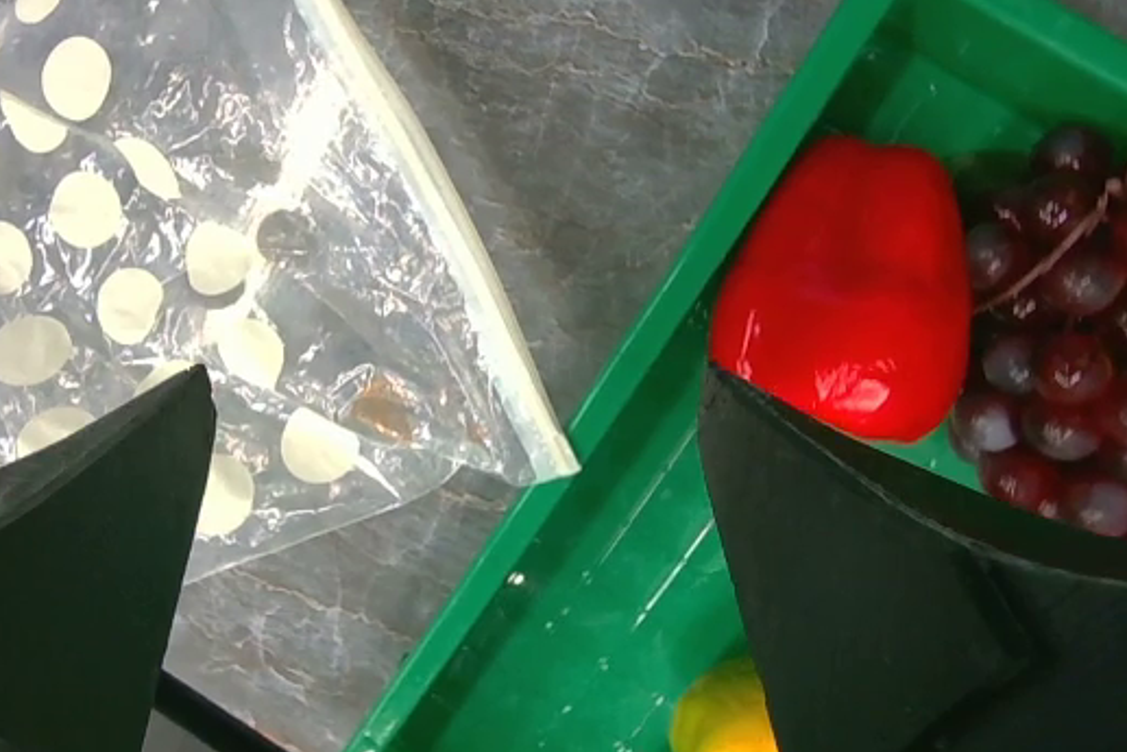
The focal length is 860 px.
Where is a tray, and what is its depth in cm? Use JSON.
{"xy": [644, 626], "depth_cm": 33.5}
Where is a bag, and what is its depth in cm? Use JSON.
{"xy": [144, 210], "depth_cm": 31.9}
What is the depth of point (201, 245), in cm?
31.3
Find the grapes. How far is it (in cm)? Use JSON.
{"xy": [1069, 343], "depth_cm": 23.9}
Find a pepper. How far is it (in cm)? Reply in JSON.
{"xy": [844, 286], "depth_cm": 23.8}
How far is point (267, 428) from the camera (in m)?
0.306
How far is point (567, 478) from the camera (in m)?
0.269
